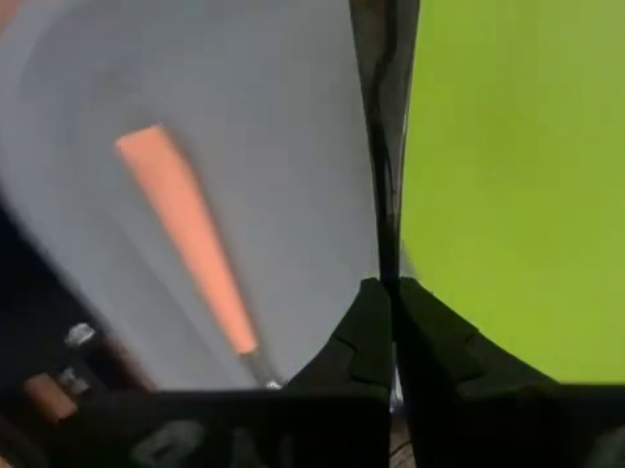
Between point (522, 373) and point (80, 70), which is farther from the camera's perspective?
point (80, 70)

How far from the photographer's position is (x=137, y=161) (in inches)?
6.92

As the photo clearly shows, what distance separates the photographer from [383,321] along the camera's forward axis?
3.21 inches

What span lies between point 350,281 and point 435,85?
9.2 centimetres

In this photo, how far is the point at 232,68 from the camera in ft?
0.53

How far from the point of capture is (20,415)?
22.0 cm

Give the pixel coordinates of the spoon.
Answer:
[383,144]

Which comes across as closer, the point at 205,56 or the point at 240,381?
the point at 205,56

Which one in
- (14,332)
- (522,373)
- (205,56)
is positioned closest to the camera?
(522,373)

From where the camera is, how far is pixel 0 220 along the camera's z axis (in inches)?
7.29

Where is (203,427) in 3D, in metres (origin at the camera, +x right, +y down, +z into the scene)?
(-0.009, 0.015, 0.034)

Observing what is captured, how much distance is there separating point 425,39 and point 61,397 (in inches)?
9.06

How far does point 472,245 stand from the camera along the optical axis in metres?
0.17

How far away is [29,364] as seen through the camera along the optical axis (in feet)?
0.68

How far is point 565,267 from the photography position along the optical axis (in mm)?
178

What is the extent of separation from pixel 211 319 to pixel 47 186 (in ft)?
0.29

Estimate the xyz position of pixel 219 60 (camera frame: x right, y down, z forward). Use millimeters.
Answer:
(-34, -65, 159)

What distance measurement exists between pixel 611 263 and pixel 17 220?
0.851ft
